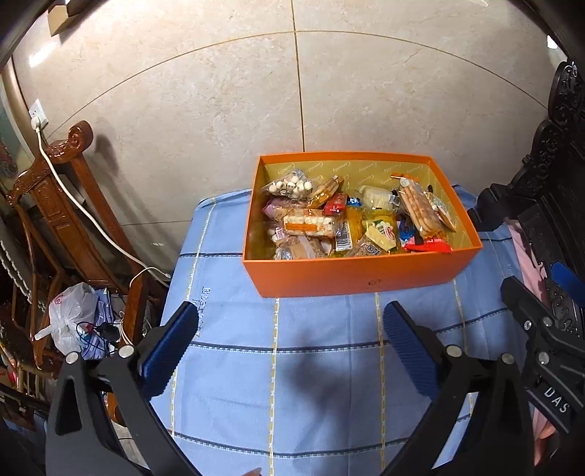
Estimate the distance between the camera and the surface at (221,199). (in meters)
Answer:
Roughly 0.457 m
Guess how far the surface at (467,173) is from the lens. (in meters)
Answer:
Roughly 0.360 m
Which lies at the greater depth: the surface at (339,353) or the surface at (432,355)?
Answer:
The surface at (339,353)
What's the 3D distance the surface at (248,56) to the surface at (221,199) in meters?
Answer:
Roughly 0.294 m
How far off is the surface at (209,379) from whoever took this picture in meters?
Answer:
Roughly 0.272 m
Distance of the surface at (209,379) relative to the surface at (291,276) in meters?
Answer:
Roughly 0.201 m
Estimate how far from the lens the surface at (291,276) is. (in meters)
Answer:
Roughly 0.275 m
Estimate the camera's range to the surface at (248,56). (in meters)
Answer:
Roughly 0.237 m
